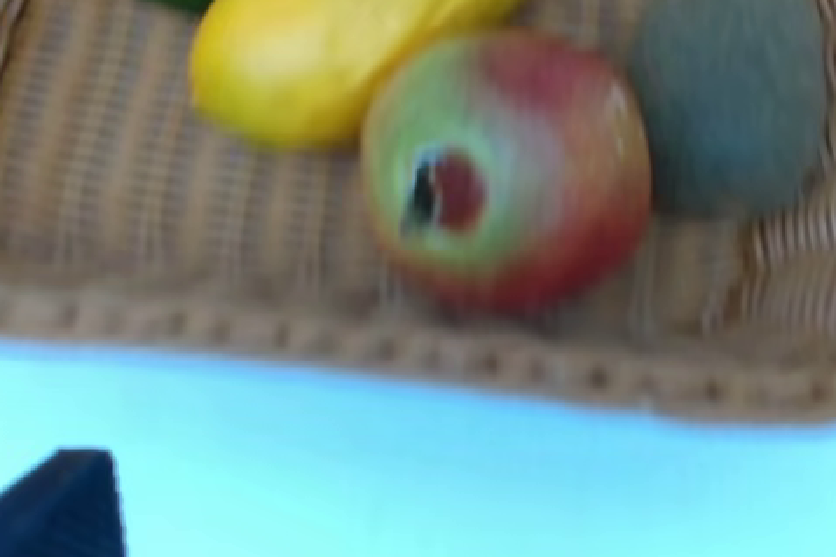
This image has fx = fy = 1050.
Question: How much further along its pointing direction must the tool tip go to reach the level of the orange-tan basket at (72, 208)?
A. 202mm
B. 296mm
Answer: A.

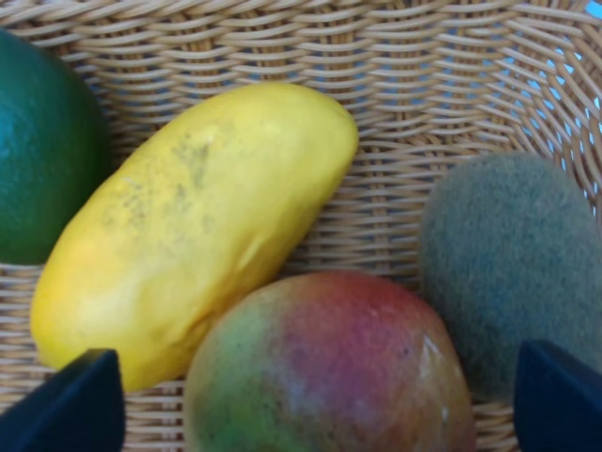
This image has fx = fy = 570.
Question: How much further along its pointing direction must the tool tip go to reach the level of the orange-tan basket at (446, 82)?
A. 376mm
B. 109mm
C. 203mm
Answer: B.

